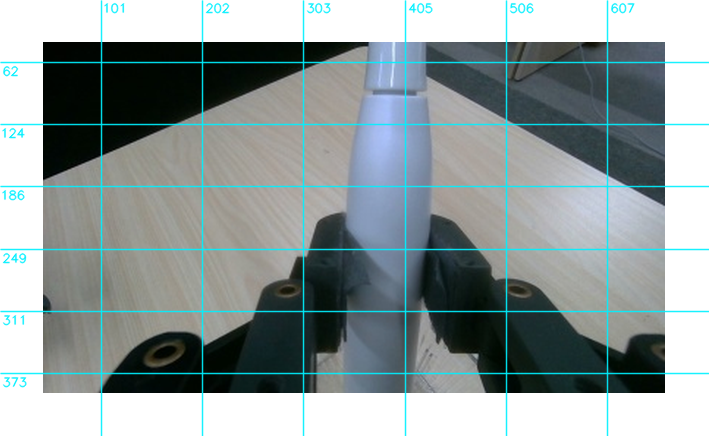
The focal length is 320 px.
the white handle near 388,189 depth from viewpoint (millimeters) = 83
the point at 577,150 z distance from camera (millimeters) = 1269
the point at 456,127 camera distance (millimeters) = 390
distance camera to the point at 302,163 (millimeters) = 370
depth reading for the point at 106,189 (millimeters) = 369
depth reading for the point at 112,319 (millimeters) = 273
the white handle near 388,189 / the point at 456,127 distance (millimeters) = 344
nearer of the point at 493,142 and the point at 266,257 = point at 266,257
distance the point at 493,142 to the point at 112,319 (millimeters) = 423
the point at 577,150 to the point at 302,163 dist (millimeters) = 1330
